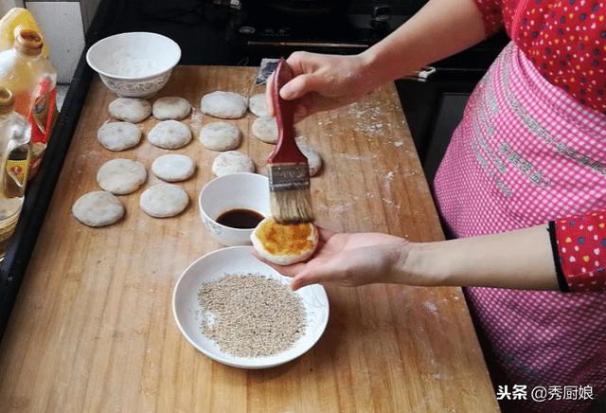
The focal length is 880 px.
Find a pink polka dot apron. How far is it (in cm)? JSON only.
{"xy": [522, 190], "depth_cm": 108.8}
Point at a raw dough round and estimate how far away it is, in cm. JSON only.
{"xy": [284, 242], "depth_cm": 105.7}
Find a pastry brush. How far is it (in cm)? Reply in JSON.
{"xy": [288, 159], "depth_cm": 103.1}
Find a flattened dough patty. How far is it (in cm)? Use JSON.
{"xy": [98, 208], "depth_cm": 117.4}
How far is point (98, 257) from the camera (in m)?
1.130
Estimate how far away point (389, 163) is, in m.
1.319
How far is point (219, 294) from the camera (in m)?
1.088
